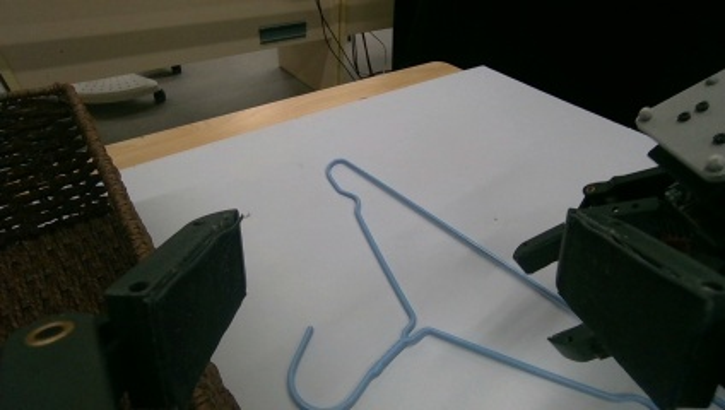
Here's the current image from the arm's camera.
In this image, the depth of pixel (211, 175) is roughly 39 centimeters.
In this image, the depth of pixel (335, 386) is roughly 24 centimeters.
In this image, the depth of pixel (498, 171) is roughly 43 centimeters.
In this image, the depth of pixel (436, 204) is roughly 38 centimeters.
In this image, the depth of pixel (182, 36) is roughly 129 centimeters.
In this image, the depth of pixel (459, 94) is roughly 58 centimeters.
